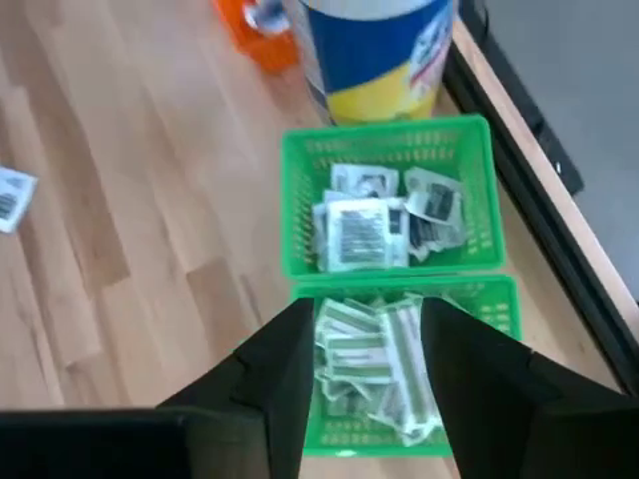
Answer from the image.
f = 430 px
How far back from the lens is the green bins at (485, 148)?
Looks like 30.2 centimeters.
Distance, the spot at (236, 165) to the green bins at (485, 148)?
Looks like 21.0 centimeters.
Distance from the spot at (469, 188) to the spot at (606, 260)?
I'd say 12.0 centimeters.
Estimate the camera's range to the spot at (606, 260).
Around 32.4 centimeters.
How far off is the spot at (52, 51) from whoever took this picture?
That's 43.7 centimeters.
